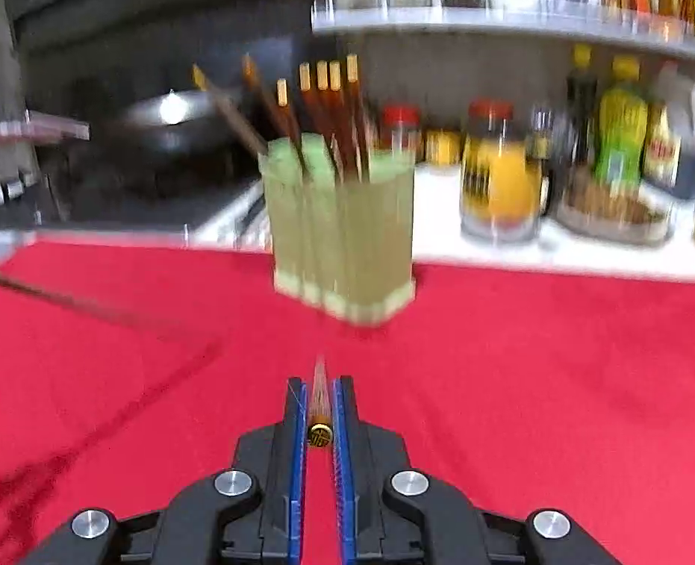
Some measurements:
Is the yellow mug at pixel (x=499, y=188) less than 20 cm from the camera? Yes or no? no
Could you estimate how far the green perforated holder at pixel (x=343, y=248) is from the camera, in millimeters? 398 mm
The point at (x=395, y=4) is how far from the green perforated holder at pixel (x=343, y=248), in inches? 21.6 in
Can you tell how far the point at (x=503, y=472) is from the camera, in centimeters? 26.1 cm
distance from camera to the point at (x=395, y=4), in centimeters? 69.4 cm
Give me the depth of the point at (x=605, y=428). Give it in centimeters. 28.0 cm
